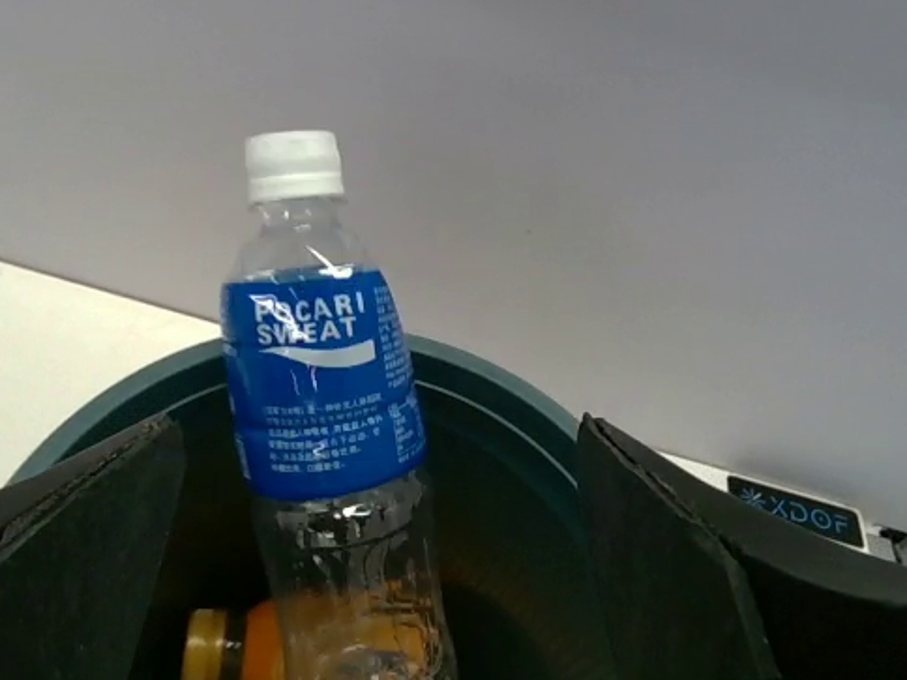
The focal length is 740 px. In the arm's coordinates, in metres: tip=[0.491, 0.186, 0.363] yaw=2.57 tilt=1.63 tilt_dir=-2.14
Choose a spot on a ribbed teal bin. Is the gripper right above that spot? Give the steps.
Ribbed teal bin: pixel (523, 596)
Spot straight below the gripper: (333, 640)
Gap right in the picture ≈ 0.083 m
Gap up in the picture ≈ 0.048 m
Picture right, in the arm's axes = (cos(yaw), sin(yaw)) = (cos(2.57), sin(2.57)) = (-0.841, 0.541)
Picture up, in the arm's axes = (-sin(yaw), cos(yaw)) = (-0.541, -0.841)
Move = gap right × picture right + gap up × picture up = 0.083 × (-0.841, 0.541) + 0.048 × (-0.541, -0.841) = (-0.096, 0.005) m
Goal = tip + move = (0.491, 0.186) + (-0.096, 0.005) = (0.395, 0.191) m
Distance to move = √((-0.096)² + 0.005²) = 0.096 m
Lined up (within 0.02 m)? 0.096 ≥ 0.02, so no
